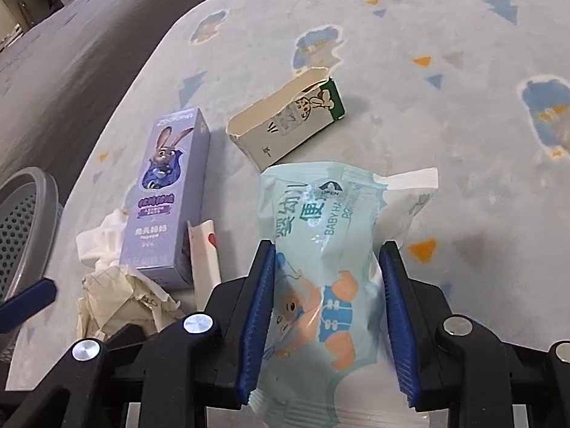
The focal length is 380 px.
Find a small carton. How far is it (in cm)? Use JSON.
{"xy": [275, 125], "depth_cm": 26.3}
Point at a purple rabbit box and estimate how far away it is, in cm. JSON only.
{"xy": [167, 194], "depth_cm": 24.6}
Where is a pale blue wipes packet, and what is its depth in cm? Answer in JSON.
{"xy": [326, 383], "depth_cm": 8.8}
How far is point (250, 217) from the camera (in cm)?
25.6
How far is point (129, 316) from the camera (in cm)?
17.2
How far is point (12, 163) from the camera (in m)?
0.461
